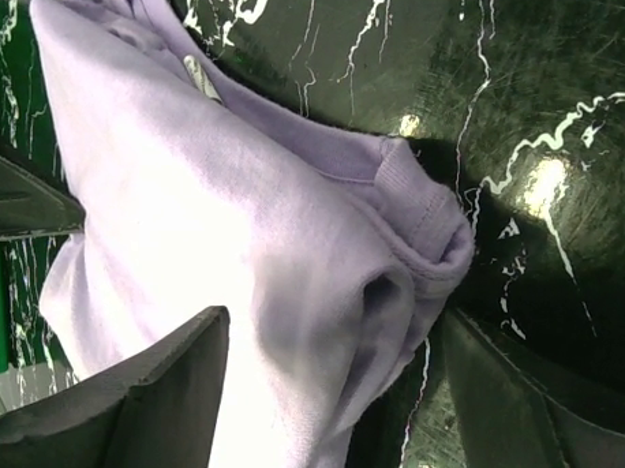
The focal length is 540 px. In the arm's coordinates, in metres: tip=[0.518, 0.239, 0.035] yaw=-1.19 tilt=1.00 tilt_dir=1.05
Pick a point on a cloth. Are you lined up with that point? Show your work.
Cloth: pixel (306, 227)
Going straight down, the gripper lands at: (334, 317)
Error right in the image ≈ 0.002 m
Error up in the image ≈ 0.027 m
Image right, in the arm's axes = (cos(yaw), sin(yaw)) = (cos(-1.19), sin(-1.19)) = (0.372, -0.928)
Image up, in the arm's axes = (-sin(yaw), cos(yaw)) = (0.928, 0.372)
Move = error right × image right + error up × image up = 0.002 × (0.372, -0.928) + 0.027 × (0.928, 0.372) = (0.026, 0.008) m
New position = tip + move = (0.518, 0.239) + (0.026, 0.008) = (0.544, 0.247) m
Distance to move = √(0.026² + 0.008²) = 0.027 m
Lined up (within 0.02 m)? 0.027 ≥ 0.02, so no
